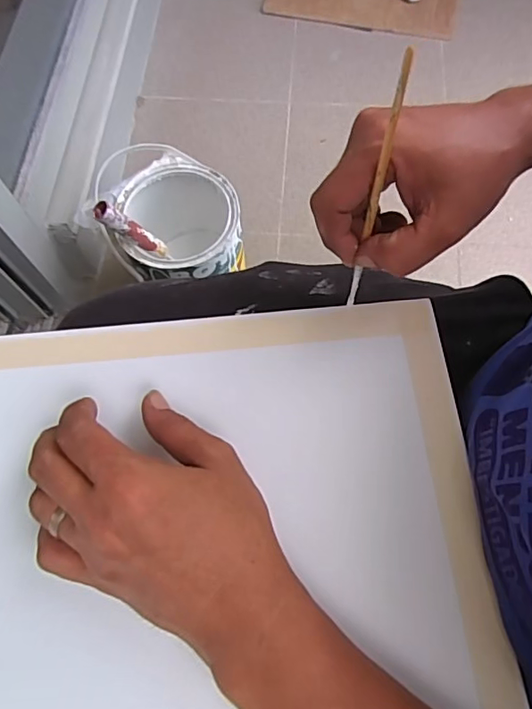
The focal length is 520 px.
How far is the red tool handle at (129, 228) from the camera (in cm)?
66.4
